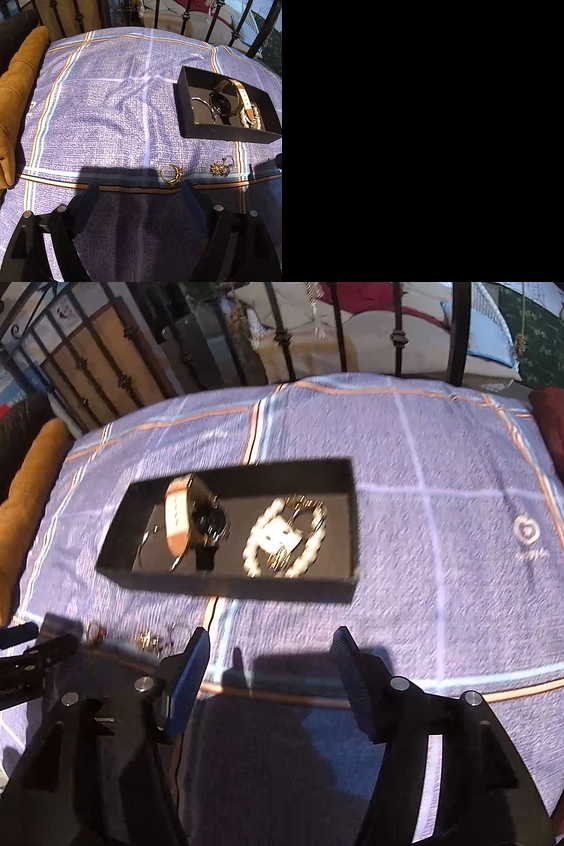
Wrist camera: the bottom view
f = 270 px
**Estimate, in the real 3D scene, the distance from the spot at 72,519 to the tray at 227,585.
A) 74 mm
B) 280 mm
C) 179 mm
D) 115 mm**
B

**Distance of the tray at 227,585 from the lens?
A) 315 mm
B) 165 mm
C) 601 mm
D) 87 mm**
B

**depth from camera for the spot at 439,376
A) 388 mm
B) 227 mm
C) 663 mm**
C

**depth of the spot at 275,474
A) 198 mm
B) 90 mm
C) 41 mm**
A

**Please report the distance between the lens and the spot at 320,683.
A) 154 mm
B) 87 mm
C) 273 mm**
A

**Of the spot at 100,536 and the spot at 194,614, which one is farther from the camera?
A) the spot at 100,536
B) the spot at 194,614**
A

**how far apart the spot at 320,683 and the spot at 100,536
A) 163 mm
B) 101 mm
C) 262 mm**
C

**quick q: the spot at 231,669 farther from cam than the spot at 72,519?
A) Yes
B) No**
B

